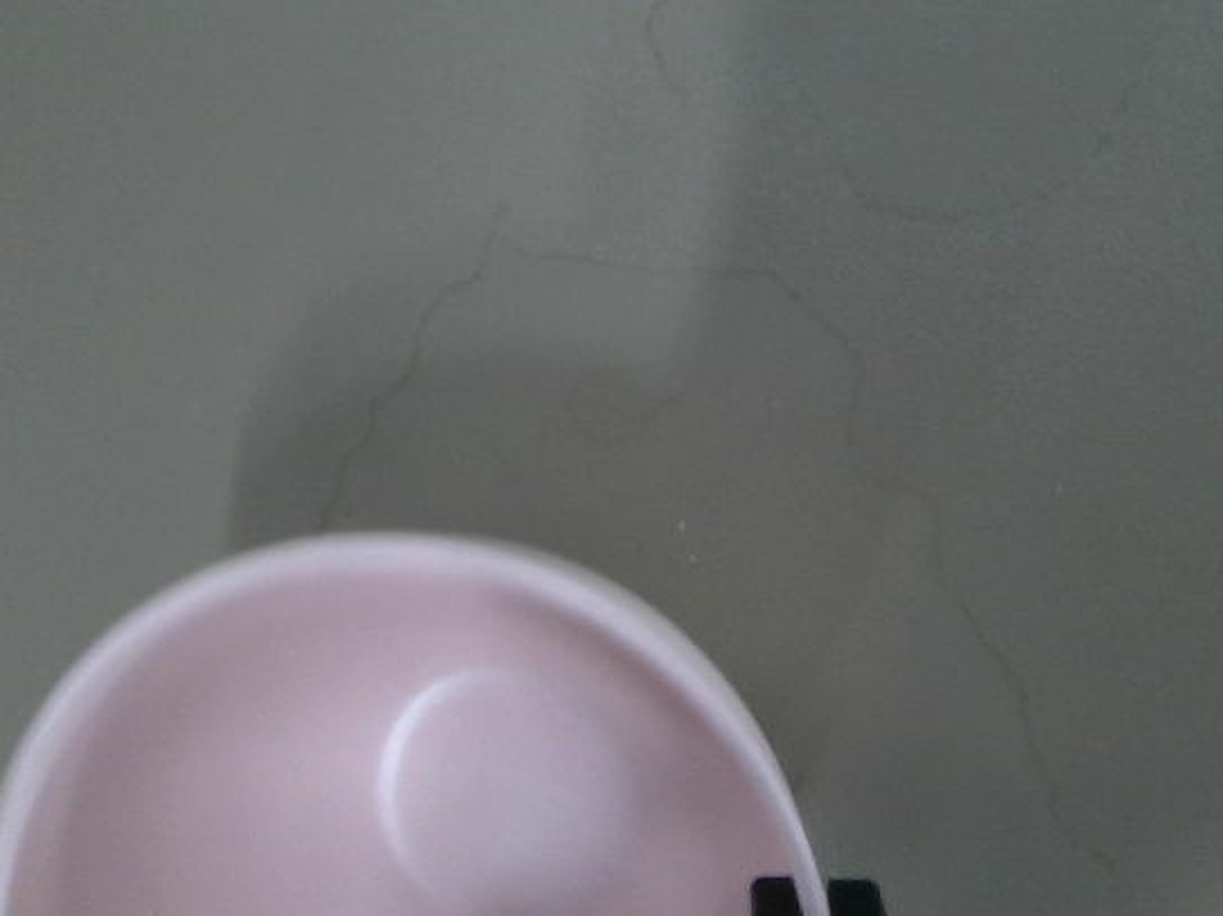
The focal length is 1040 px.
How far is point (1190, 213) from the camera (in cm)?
17.1
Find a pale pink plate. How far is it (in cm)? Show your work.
Location: (339, 725)
Endpoints: (34, 725), (754, 725)
Span in pixels = 754 - 34 = 720 px
Physical span ≈ 11.4 cm
Distance from the camera = focal length · physical span / span in pixels = 1040 · 11.4 / 720 = 16.5 cm
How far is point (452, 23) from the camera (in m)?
0.182
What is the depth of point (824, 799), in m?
0.190
